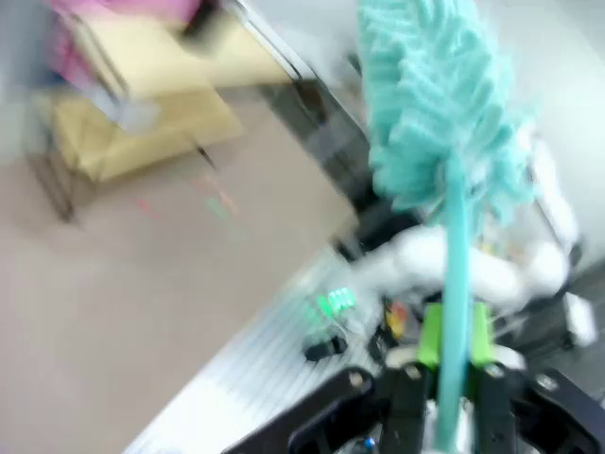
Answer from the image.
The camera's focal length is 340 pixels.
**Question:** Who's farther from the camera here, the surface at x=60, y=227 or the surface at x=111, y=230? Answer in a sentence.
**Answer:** For the surface at x=60, y=227 versus the surface at x=111, y=230, the deeper object is the surface at x=111, y=230.

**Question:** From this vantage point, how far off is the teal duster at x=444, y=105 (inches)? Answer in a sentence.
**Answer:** The z-distance from the camera to the teal duster at x=444, y=105 is 5.6 inches.

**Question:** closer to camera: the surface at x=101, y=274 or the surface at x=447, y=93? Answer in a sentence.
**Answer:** Of the surface at x=101, y=274 and the surface at x=447, y=93, the shallower in depth is the surface at x=447, y=93.

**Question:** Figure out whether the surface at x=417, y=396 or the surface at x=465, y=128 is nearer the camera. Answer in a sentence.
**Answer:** Of the surface at x=465, y=128 and the surface at x=417, y=396, the one in front from the camera's view is the surface at x=417, y=396.

